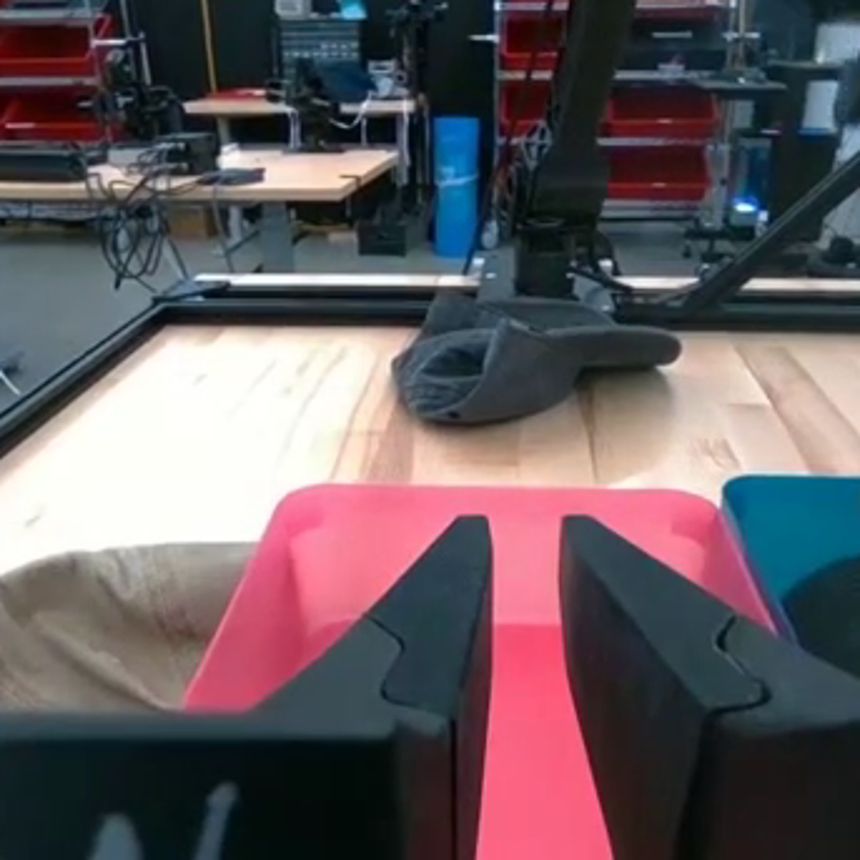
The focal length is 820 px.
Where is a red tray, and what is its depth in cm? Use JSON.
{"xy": [349, 532], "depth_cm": 36.6}
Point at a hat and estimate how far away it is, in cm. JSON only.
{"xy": [492, 362], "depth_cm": 56.2}
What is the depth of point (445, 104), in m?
4.610
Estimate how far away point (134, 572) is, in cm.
33.7
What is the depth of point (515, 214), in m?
0.723
